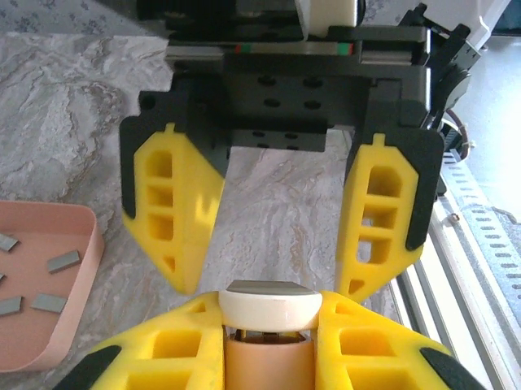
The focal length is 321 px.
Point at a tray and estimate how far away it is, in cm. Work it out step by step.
Position in the image: (89, 284)
Endpoints: (51, 367), (52, 203)
Size in the image = √((52 - 51)² + (367 - 203)²) = 164 px
True size ≈ 13.2 cm
Depth = focal length × true size / size in the image = 321 × 13.2 / 164 = 25.8 cm
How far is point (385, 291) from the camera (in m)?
0.299
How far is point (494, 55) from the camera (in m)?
0.580
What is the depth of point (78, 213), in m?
0.283
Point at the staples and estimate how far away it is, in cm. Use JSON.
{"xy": [62, 260], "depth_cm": 28.6}
